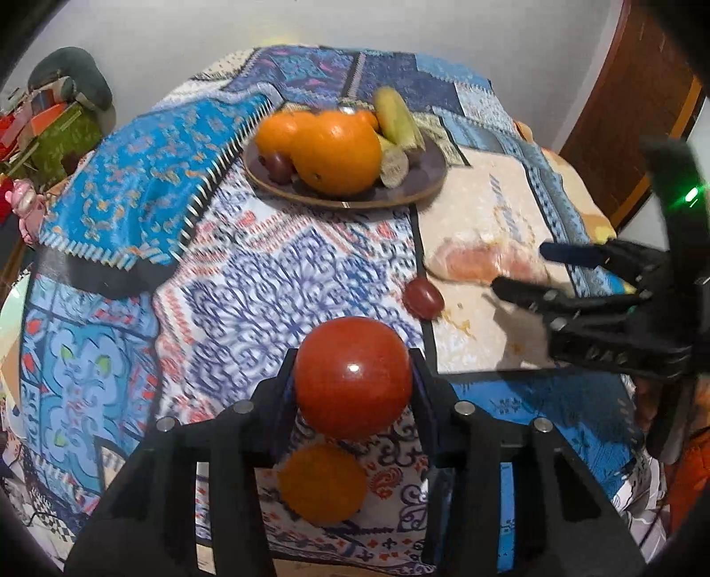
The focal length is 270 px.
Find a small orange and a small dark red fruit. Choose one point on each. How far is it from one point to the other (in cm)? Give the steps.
Small orange: at (321, 484), depth ≈ 8.6 cm
Small dark red fruit: at (423, 298), depth ≈ 15.3 cm
Gap in the image plane ≈ 8.8 cm
Depth gap = 15.3 - 8.6 = 6.7 cm
Straight-line distance = √(gap in the image plane² + depth gap²) = √(8.8² + 6.7²) = 11.1 cm
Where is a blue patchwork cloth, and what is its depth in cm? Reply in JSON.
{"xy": [132, 187], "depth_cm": 17.2}
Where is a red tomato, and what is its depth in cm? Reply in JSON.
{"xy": [352, 377], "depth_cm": 8.8}
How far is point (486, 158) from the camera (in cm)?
29.2
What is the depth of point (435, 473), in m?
0.107
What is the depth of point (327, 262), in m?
0.174
